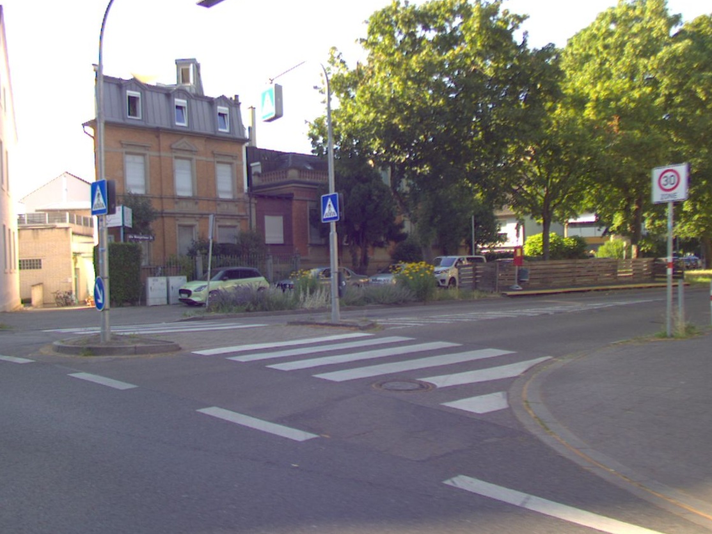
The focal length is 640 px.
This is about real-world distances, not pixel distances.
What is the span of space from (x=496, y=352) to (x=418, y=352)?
1.29 meters

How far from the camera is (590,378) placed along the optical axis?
28.4ft

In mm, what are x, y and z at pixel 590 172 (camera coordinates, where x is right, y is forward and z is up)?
(10089, 29313, 4002)

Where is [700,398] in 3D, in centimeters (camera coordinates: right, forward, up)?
(350, 707, -132)

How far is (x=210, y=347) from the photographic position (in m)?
11.1

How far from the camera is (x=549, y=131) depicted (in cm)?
2755

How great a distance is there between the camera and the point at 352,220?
1358 inches

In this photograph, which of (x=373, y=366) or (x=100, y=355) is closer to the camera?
(x=373, y=366)

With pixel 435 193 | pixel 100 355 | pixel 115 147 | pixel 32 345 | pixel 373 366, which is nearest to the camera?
pixel 373 366

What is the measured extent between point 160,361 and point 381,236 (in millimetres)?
26243

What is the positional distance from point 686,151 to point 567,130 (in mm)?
6854

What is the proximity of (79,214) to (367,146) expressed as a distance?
4368 centimetres

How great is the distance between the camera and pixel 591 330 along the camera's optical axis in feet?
46.2

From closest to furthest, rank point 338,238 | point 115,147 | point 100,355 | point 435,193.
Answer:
point 100,355
point 435,193
point 115,147
point 338,238

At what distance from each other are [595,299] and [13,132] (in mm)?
28790

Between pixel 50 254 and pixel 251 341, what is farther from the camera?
pixel 50 254

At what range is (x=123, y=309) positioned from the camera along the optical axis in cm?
2427

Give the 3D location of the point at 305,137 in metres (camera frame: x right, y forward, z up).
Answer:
(-2.10, 26.09, 5.13)

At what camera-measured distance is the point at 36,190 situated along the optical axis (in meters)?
74.5

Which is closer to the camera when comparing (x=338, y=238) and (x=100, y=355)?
(x=100, y=355)

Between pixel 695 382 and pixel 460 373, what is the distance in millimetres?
2668

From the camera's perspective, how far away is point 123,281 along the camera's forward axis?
24.2m

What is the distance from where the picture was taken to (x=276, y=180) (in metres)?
36.8
